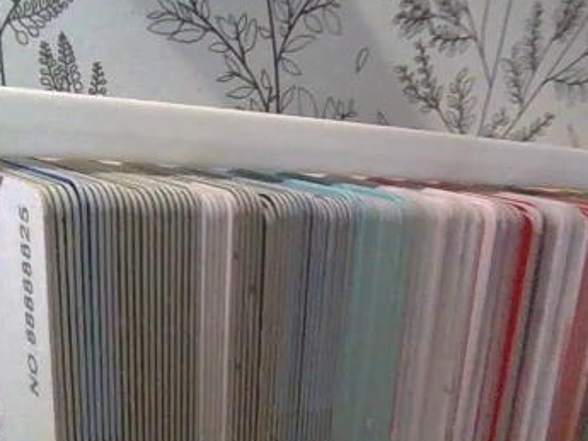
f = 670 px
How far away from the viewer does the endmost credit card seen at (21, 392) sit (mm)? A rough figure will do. 92 millimeters
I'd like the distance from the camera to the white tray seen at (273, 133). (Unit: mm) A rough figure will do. 108 millimeters
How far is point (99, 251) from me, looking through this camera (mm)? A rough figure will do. 80 millimeters
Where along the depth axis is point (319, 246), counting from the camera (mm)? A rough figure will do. 95 millimeters
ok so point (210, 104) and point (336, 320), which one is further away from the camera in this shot point (210, 104)
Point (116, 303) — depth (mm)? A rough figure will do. 82 millimeters
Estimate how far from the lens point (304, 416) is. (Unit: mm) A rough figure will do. 100 millimeters
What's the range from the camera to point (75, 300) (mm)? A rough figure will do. 80 millimeters
